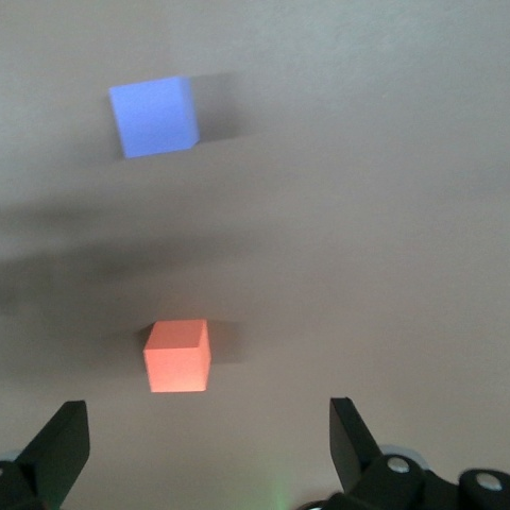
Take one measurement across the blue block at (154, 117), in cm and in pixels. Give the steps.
Real size ~ 5.8 cm
Opposite edges: (148, 81), (160, 152)
Size in the image = sqrt((160 - 148)**2 + (152 - 81)**2) = 72 px
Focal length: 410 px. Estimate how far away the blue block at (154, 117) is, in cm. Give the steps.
Distance from the camera = focal length * real size / size in the image = 410 * 5.8 / 72 = 33.0 cm
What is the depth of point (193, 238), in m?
0.455
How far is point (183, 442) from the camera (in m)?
0.580
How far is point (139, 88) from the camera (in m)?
0.337
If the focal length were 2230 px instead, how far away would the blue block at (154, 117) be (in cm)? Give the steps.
Distance from the camera = focal length * real size / size in the image = 2230 * 5.8 / 72 = 179.6 cm
